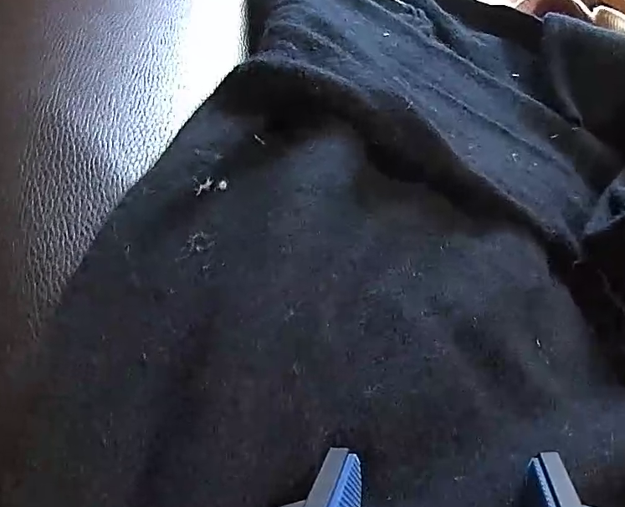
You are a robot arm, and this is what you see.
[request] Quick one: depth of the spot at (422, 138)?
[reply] Maybe 18 cm.
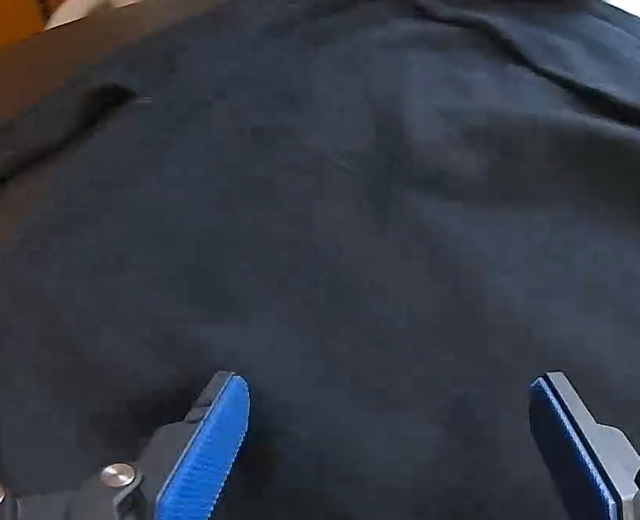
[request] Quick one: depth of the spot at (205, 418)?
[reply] Maybe 10 cm.
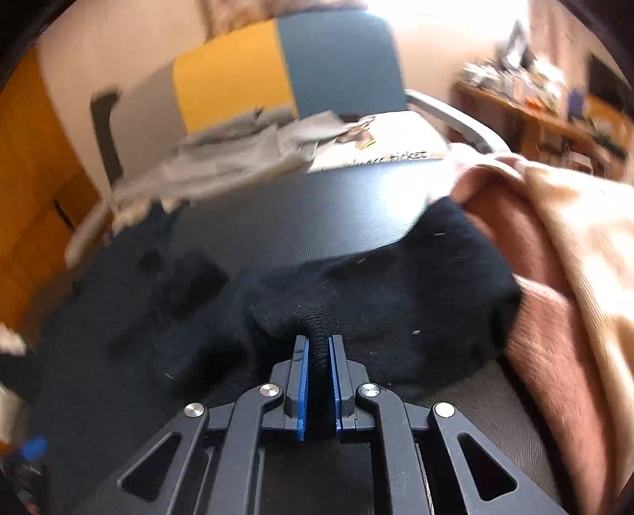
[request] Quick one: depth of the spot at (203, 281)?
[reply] Maybe 18 cm.
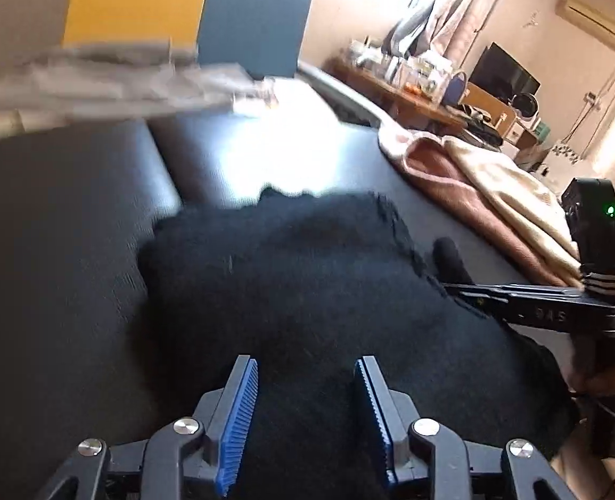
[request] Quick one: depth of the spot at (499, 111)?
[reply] Maybe 184 cm.
